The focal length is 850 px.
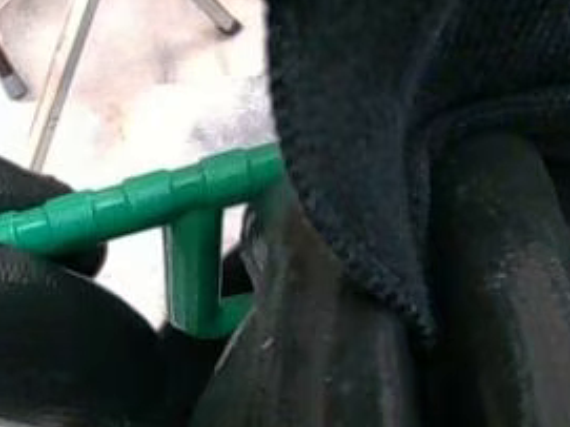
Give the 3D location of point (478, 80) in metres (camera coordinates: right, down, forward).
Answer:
(0.019, -0.013, 0.083)

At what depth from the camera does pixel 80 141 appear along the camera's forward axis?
103.0cm

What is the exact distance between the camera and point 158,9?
1170mm

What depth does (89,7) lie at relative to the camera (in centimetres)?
88.4

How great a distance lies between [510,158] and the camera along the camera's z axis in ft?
0.26

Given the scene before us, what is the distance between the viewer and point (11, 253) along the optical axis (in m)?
0.09

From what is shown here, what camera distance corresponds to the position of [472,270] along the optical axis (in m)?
0.06

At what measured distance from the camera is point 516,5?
3.03 inches

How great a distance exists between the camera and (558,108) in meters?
0.09

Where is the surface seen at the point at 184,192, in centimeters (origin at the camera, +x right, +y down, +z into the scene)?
(-1.1, -0.2, 9.2)

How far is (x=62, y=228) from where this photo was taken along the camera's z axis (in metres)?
0.09
